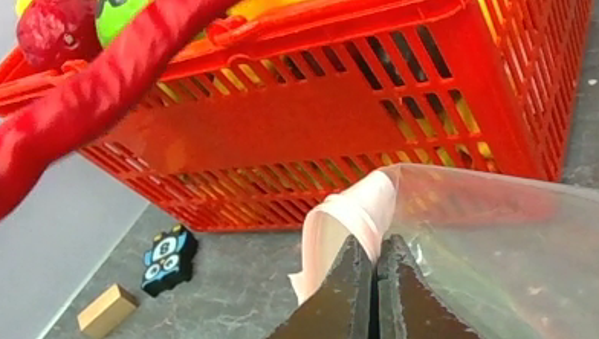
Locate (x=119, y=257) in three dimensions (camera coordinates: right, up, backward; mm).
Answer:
(-194, -97, -756)

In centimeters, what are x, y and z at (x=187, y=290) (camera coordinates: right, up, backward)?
(-10.5, -11.7, -65.2)

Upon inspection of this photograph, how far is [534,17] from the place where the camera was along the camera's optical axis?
1.366 feet

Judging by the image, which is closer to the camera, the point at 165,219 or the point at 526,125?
the point at 526,125

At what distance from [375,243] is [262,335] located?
440mm

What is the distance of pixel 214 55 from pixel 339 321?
0.323 metres

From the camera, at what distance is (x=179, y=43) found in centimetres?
24.3

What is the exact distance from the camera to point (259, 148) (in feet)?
1.629

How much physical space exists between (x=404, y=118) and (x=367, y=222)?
0.273 m

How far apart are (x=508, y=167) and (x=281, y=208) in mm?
222

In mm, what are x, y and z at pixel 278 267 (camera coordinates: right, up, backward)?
(-16, -88, -600)

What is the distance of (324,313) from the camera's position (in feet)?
0.319

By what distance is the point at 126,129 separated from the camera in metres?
0.537

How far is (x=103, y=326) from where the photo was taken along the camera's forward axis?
2.206 ft

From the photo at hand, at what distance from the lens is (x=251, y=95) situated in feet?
1.442

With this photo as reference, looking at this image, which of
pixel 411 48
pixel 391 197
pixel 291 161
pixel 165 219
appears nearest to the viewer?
pixel 391 197

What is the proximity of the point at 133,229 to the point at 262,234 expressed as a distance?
0.670 ft

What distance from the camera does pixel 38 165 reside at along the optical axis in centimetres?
24.4

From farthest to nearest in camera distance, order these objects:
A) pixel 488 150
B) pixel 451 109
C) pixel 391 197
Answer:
pixel 488 150 > pixel 451 109 > pixel 391 197

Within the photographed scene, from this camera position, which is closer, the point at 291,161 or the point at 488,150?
the point at 488,150

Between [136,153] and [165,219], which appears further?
[165,219]

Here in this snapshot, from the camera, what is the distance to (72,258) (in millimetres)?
841

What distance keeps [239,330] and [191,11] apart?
38.7 centimetres
